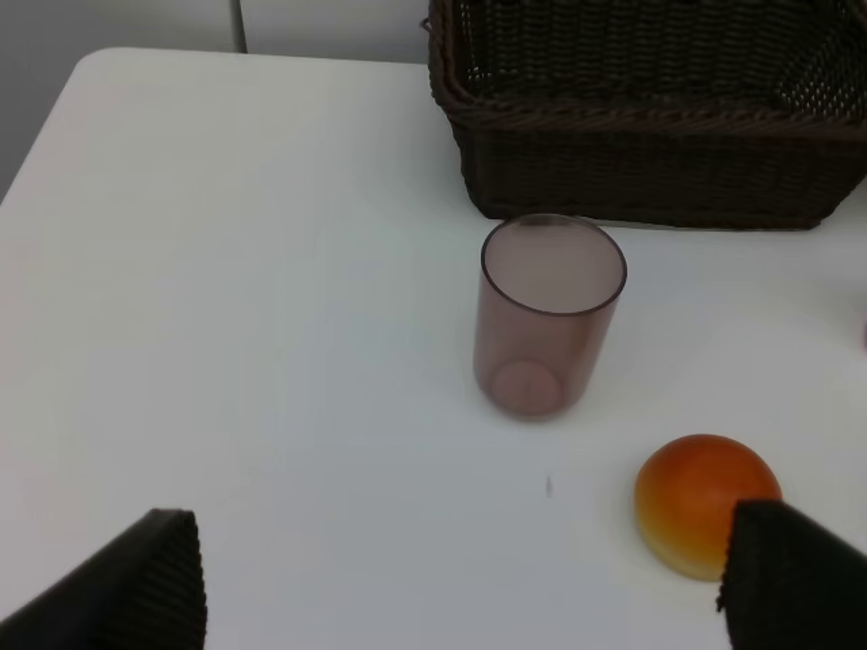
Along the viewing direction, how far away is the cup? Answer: Around 44 centimetres
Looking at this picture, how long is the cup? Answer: Around 11 centimetres
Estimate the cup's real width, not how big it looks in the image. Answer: Around 6 centimetres
